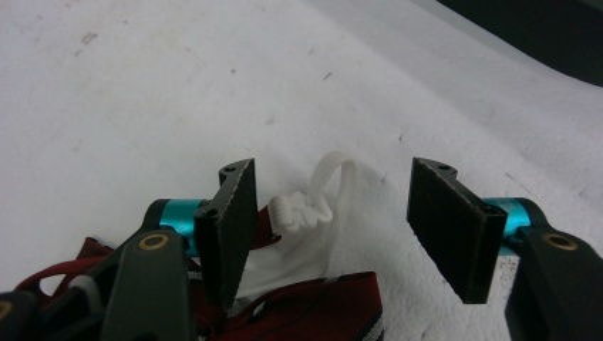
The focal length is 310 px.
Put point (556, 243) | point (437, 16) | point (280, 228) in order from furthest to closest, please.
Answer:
point (437, 16)
point (280, 228)
point (556, 243)

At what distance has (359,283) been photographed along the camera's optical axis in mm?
84

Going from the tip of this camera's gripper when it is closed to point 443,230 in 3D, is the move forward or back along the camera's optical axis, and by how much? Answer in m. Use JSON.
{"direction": "back", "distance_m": 0.033}

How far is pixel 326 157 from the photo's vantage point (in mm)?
128

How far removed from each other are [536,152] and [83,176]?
0.636 feet

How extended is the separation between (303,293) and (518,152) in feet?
0.33

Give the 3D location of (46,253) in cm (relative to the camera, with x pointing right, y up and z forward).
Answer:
(-11.2, -3.7, 13.5)

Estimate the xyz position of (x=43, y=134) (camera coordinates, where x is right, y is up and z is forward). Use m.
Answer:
(-0.126, 0.017, 0.150)

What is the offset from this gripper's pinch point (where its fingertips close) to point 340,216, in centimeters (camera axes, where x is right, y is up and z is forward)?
(0.7, -1.2, 0.9)

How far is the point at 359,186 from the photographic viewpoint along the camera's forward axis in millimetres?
125

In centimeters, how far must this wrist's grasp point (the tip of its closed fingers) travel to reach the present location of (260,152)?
3.6

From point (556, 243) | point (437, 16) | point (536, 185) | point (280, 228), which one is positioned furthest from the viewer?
point (437, 16)

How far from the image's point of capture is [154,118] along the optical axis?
0.14 metres

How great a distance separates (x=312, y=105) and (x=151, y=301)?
104 millimetres

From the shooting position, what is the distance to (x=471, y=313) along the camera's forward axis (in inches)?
4.34

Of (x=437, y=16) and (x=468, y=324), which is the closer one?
(x=468, y=324)

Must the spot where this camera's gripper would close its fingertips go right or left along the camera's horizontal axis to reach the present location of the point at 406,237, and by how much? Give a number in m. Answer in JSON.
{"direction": "right", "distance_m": 0.031}

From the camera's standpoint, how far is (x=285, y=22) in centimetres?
14.7

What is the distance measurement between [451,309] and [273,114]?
0.340 feet

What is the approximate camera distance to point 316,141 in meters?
0.13

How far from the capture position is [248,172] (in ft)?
0.31

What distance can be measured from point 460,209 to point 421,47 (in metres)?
0.09

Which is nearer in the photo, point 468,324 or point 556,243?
point 556,243

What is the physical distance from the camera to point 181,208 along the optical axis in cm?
7.6

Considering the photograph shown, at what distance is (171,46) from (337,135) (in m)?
0.10

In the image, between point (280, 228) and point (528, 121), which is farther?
point (528, 121)

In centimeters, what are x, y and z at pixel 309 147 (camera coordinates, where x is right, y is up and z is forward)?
(0.3, 1.0, 13.2)
